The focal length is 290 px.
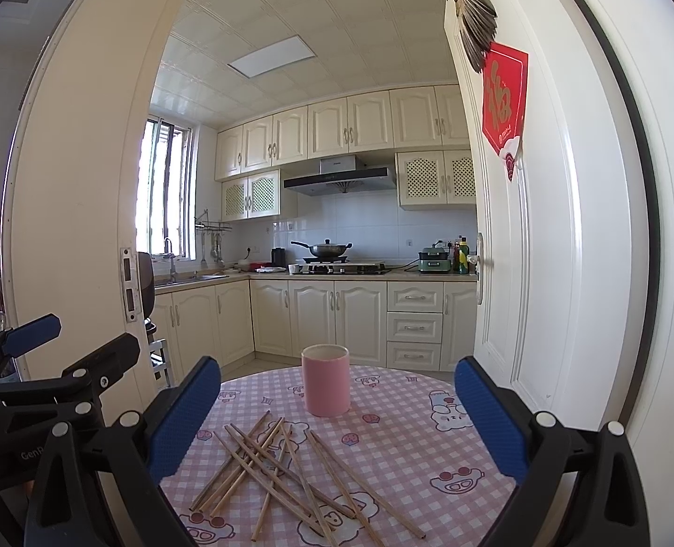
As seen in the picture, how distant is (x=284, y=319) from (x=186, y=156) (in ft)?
6.157

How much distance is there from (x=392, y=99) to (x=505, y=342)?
2.089 m

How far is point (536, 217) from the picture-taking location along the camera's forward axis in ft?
1.607

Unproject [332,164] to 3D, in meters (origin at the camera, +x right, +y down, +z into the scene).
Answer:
(-0.041, -0.913, 2.307)

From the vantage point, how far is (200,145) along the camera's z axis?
249.9 centimetres

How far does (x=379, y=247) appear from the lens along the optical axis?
8.429 feet

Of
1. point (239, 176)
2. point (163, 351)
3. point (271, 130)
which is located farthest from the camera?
point (239, 176)

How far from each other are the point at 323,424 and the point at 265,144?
2.594 metres

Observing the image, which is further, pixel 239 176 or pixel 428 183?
pixel 239 176

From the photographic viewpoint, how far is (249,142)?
2.540m

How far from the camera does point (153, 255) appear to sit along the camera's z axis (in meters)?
2.116

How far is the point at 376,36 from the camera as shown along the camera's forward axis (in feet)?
4.494

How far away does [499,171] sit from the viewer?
0.688 m

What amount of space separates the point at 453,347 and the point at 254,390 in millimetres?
1703

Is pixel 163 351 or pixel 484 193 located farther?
pixel 163 351

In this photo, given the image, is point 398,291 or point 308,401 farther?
point 398,291

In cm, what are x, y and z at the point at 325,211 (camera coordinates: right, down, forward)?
(-11.4, -59.0, 272.5)

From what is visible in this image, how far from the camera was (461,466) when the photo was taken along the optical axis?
28.7 centimetres

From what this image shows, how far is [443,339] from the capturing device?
191.8 centimetres

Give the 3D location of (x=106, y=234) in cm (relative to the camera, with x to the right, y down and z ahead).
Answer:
(-41.0, -6.9, 39.3)

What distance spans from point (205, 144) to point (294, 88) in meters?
1.135

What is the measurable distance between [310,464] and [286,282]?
2058mm

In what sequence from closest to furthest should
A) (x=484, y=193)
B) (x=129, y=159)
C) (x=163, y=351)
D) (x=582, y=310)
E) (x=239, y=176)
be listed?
1. (x=582, y=310)
2. (x=129, y=159)
3. (x=484, y=193)
4. (x=163, y=351)
5. (x=239, y=176)
